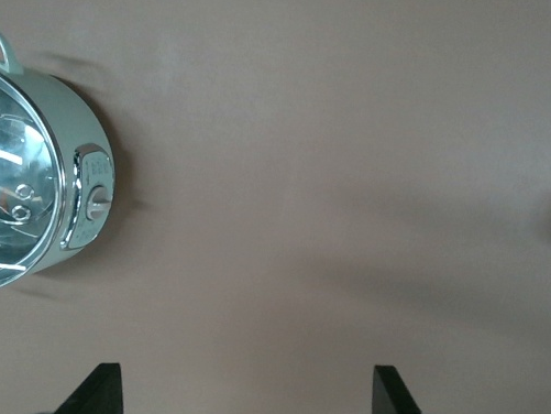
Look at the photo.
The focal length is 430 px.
Query: Measure the surface at (296, 24) to the pot at (0, 166), straight line. No need to be exact.
Result: Approx. 39 centimetres.
Query: Where along the depth axis is the surface at (362, 113), counting from the camera? No need to be exact.
Result: Approx. 53 centimetres.
Query: Could you tell me how far apart the surface at (425, 230) and the surface at (516, 313) really are? No need to be exact.
Result: Approx. 17 centimetres.
Query: What's the length of the vector from the surface at (102, 348) to the surface at (178, 47)? No need to be exact.
Result: Approx. 42 centimetres.
Query: Say the depth of the pot at (0, 166). No need to be exact.
Result: Approx. 50 centimetres.
Query: Camera-to-surface at (128, 401) range? No need to be exact.
Result: Approx. 61 centimetres.
Query: closer to camera: the surface at (102, 348) or the surface at (296, 24)?
Result: The surface at (296, 24).
